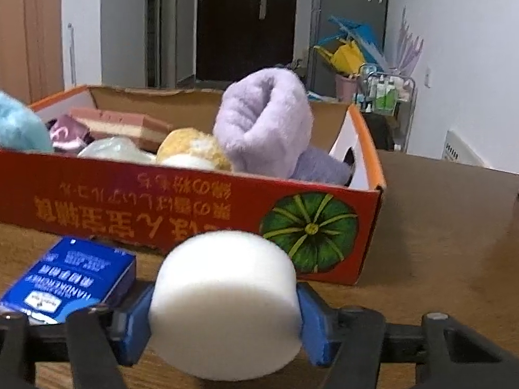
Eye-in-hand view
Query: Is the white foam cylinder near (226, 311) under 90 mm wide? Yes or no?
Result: yes
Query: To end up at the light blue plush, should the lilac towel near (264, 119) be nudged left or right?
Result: left
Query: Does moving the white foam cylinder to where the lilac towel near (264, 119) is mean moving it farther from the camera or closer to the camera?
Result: farther
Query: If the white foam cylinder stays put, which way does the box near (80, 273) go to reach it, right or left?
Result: right
